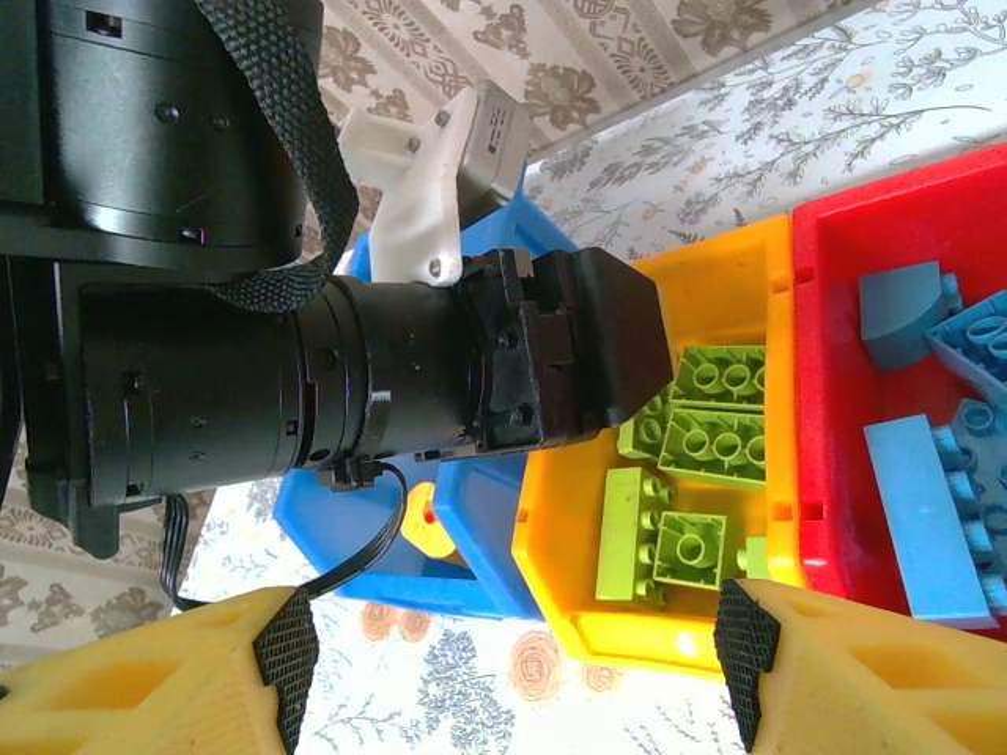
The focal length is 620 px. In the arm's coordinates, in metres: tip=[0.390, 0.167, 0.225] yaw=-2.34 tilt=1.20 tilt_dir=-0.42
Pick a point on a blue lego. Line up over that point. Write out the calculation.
Blue lego: pixel (907, 299)
Going straight down, the gripper lands at: (891, 723)
Gap right in the image ~ 0.066 m
Gap up in the image ~ 0.139 m
Image right, in the arm's axes = (cos(yaw), sin(yaw)) = (cos(-2.34), sin(-2.34)) = (-0.696, -0.718)
Image up, in the arm's axes = (-sin(yaw), cos(yaw)) = (0.718, -0.696)
Move = gap right * image right + gap up * image up = 0.066 * (-0.696, -0.718) + 0.139 * (0.718, -0.696) = (0.054, -0.144) m
Target = tip + move = (0.390, 0.167) + (0.054, -0.144) = (0.444, 0.023) m
Distance to move = sqrt(0.054**2 + (-0.144)**2) = 0.154 m
Lined up before moving (within 0.02 m)? 0.154 >= 0.02, so no
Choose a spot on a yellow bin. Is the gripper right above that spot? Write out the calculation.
Yellow bin: pixel (726, 287)
Going straight down, the gripper lands at: (891, 723)
Gap right in the image ~ 0.006 m, after correcting for the viewing angle (in raw pixels, the point is left of the landing spot)
Gap up in the image ~ 0.171 m
Image right, in the arm's axes = (cos(yaw), sin(yaw)) = (cos(-2.34), sin(-2.34)) = (-0.696, -0.718)
Image up, in the arm's axes = (-sin(yaw), cos(yaw)) = (0.718, -0.696)
Move = gap right * image right + gap up * image up = 0.006 * (-0.696, -0.718) + 0.171 * (0.718, -0.696) = (0.119, -0.123) m
Target = tip + move = (0.390, 0.167) + (0.119, -0.123) = (0.509, 0.044) m
Distance to move = sqrt(0.119**2 + (-0.123)**2) = 0.171 m
Lined up (within 0.02 m)? 0.171 >= 0.02, so no
